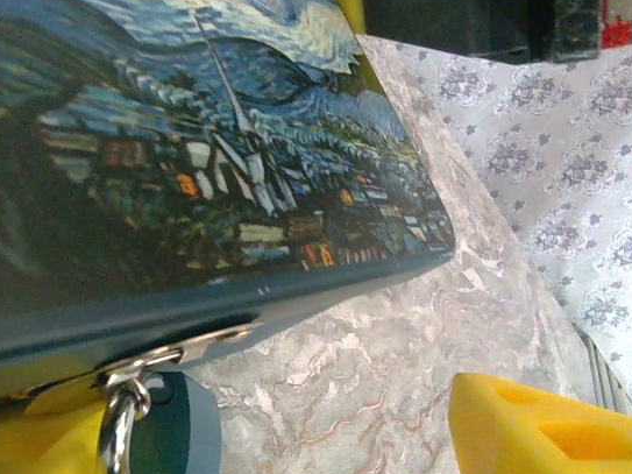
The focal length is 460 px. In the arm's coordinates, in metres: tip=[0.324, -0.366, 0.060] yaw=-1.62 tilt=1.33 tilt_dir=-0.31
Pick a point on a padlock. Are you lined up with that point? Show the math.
Padlock: pixel (178, 441)
Where the gripper would land if lowered vertically: (178, 449)
Gap right in the picture ≈ -0.018 m
Gap up in the picture ≈ -0.010 m
Picture right, in the arm's axes = (cos(yaw), sin(yaw)) = (cos(-1.62), sin(-1.62)) = (-0.049, -0.999)
Picture up, in the arm's axes = (-sin(yaw), cos(yaw)) = (0.999, -0.049)
Move = gap right × picture right + gap up × picture up = -0.018 × (-0.049, -0.999) + (-0.010) × (0.999, -0.049) = (-0.009, 0.018) m
Goal = tip + move = (0.324, -0.366) + (-0.009, 0.018) = (0.315, -0.348) m
Distance to move = √((-0.009)² + 0.018²) = 0.02012 m
Lined up (within 0.02 m)? 0.02012 ≥ 0.02, so no
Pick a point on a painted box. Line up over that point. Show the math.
Painted box: pixel (189, 144)
Where the gripper would land if lowered vertically: (178, 449)
Gap right in the picture ≈ -0.051 m, ignoring height (the point only appears right of the landing spot because of the viewpoint)
Gap up in the picture ≈ 0.005 m
Picture right, in the arm's axes = (cos(yaw), sin(yaw)) = (cos(-1.62), sin(-1.62)) = (-0.049, -0.999)
Picture up, in the arm's axes = (-sin(yaw), cos(yaw)) = (0.999, -0.049)
Move = gap right × picture right + gap up × picture up = -0.051 × (-0.049, -0.999) + 0.005 × (0.999, -0.049) = (0.007, 0.051) m
Goal = tip + move = (0.324, -0.366) + (0.007, 0.051) = (0.331, -0.315) m
Distance to move = √(0.007² + 0.051²) = 0.051 m
Lined up to begin with (within 0.02 m)? 0.051 ≥ 0.02, so no
